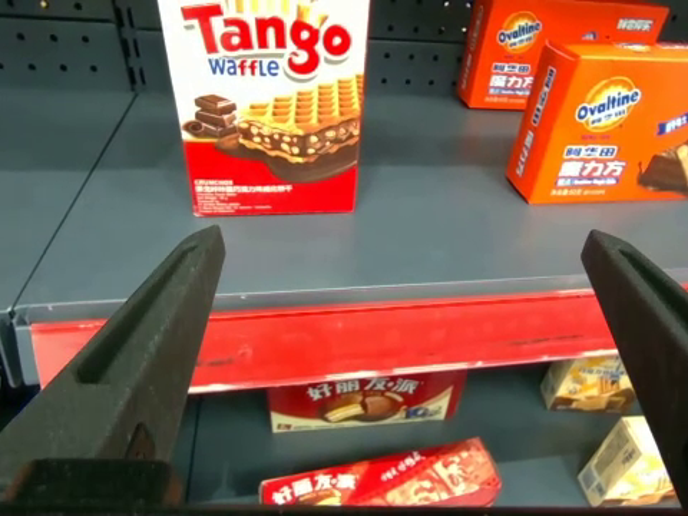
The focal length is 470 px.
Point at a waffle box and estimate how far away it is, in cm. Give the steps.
Pixel: (265, 99)
Edge pixels: (177, 108), (363, 108)
Span in the image = 363 − 177 = 186 px
Physical span ≈ 10.6 cm
Distance from the camera = focal length × physical span / span in the image = 470 × 10.6 / 186 = 26.8 cm
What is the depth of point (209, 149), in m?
0.275
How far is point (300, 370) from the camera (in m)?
0.254
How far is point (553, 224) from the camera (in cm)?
32.0
